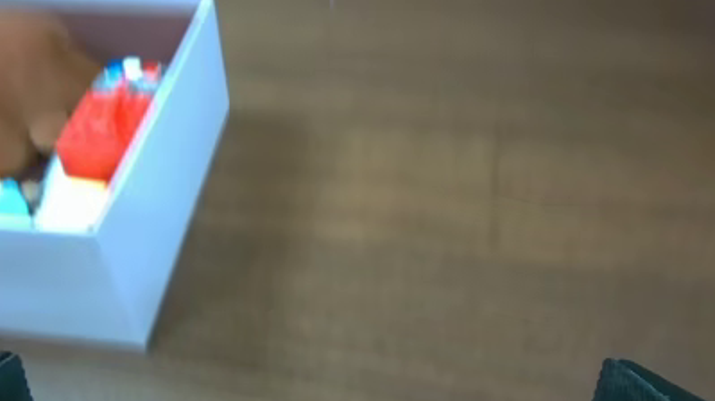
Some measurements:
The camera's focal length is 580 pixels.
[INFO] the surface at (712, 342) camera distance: 29.9 cm
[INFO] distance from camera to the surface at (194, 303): 29.9 cm
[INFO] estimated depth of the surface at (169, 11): 34.9 cm
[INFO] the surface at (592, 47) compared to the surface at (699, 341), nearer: The surface at (699, 341)
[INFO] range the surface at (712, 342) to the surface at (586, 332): 5.9 cm
